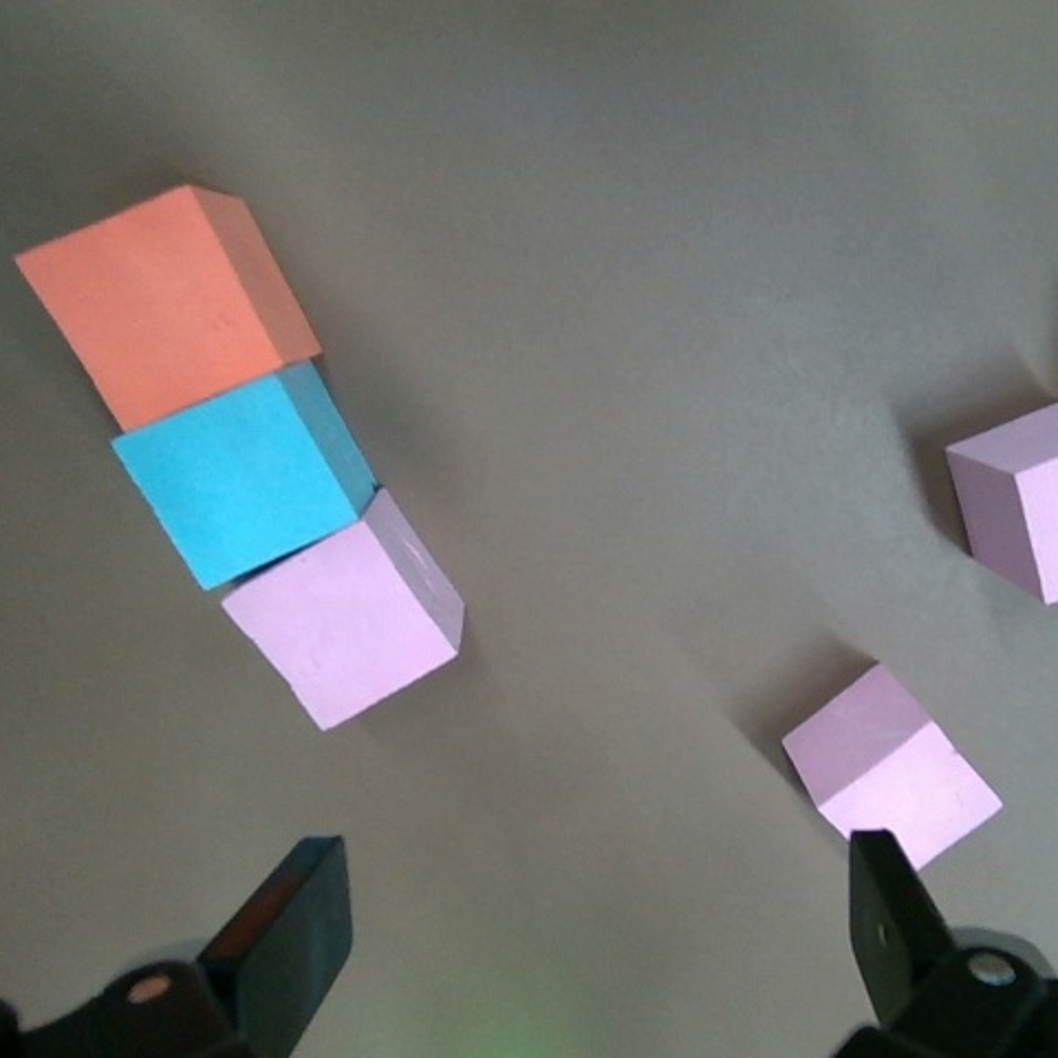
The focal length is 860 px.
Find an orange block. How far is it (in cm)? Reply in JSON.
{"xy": [175, 307], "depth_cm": 27.7}
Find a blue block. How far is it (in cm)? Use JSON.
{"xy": [247, 474], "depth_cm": 29.3}
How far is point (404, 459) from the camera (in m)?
0.355
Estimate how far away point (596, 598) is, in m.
0.383
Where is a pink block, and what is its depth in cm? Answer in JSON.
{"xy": [355, 616], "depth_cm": 30.9}
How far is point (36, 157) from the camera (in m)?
0.309
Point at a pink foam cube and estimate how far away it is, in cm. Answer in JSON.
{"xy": [880, 770], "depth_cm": 36.0}
